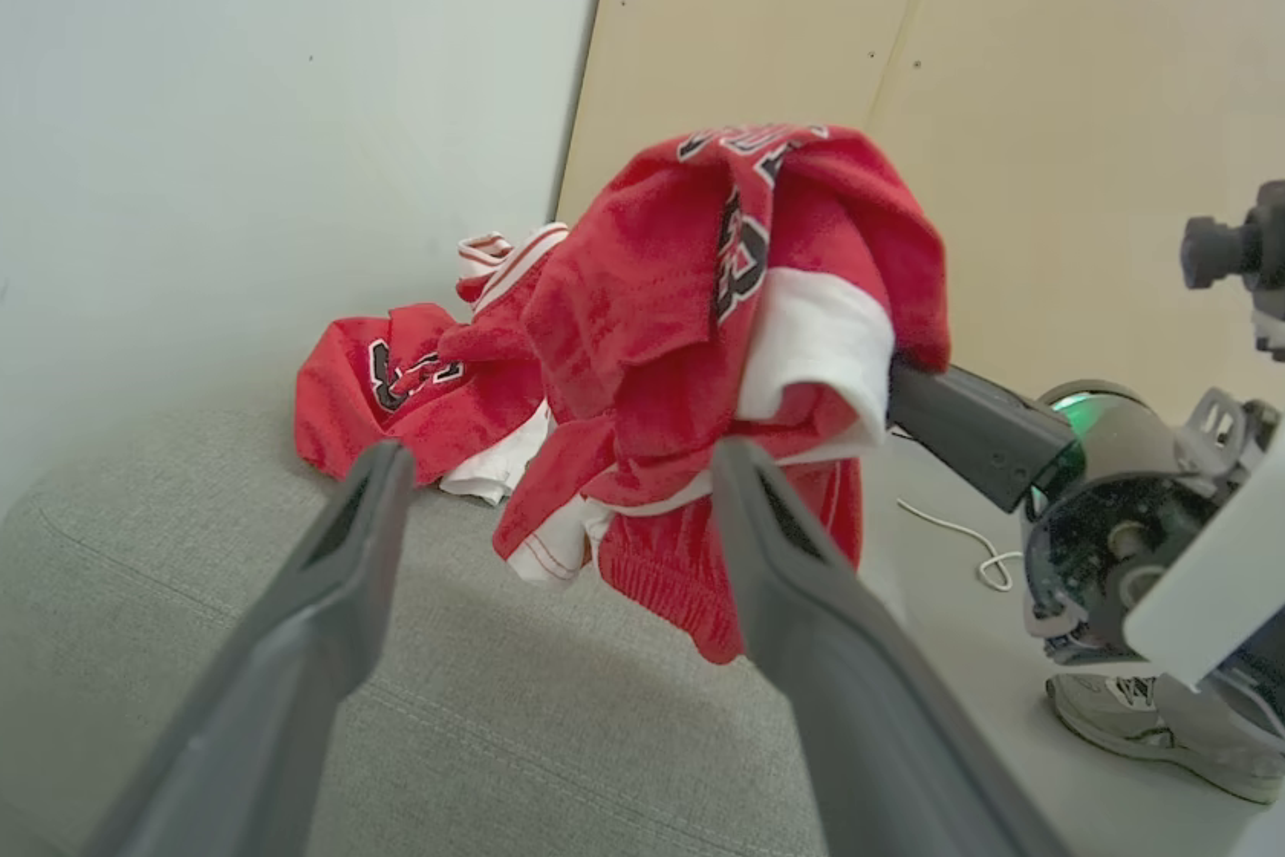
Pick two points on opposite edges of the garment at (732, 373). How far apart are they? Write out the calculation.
Physical span ≈ 9.3 cm
Endpoints: (537, 284), (879, 441)
Span in the image = √((879 - 537)² + (441 - 284)²) = 376 px
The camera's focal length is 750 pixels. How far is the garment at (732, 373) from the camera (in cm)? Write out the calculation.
Depth = focal length · physical span / span in the image = 750 · 9.3 / 376 = 18.6 cm
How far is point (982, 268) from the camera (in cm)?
138.9
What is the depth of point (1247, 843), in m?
0.75
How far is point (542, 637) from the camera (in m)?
0.38
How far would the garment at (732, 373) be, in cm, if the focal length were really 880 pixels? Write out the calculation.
Depth = focal length · physical span / span in the image = 880 · 9.3 / 376 = 21.8 cm
